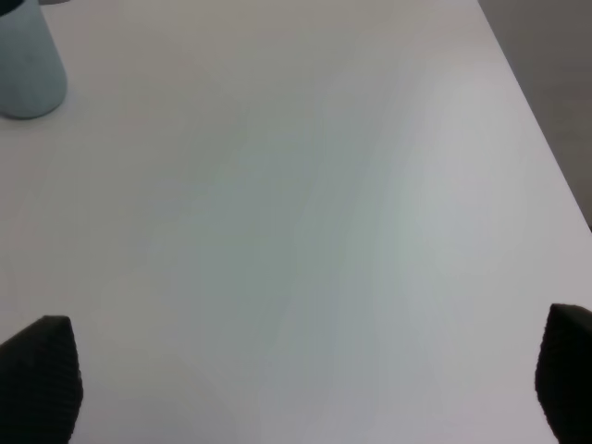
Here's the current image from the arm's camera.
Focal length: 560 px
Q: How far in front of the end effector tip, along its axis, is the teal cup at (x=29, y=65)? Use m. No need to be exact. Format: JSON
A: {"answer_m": 0.37}
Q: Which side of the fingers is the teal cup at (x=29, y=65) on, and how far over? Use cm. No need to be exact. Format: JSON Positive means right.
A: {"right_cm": -21}
